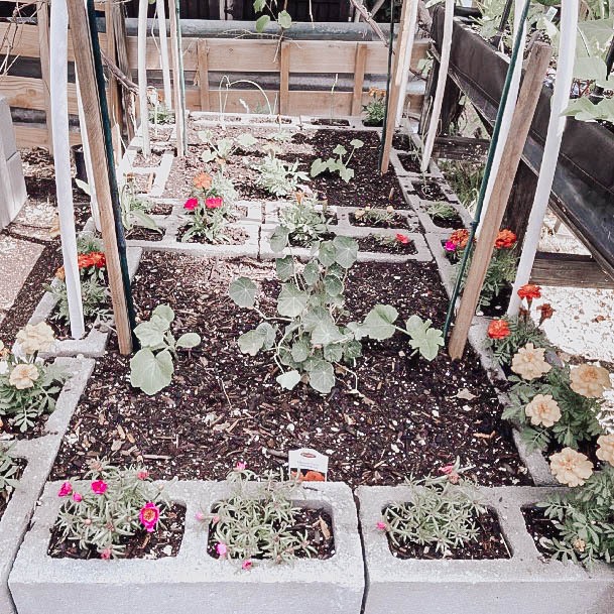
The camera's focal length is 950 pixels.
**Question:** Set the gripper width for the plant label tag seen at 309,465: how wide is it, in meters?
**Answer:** 0.044 m

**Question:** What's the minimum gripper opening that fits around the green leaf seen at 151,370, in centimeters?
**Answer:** 7.1 cm

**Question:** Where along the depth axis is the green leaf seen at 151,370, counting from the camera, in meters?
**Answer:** 1.418 m

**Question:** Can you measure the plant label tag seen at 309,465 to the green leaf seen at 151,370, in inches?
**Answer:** 11.1 in

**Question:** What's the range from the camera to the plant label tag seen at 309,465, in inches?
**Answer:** 51.9 in

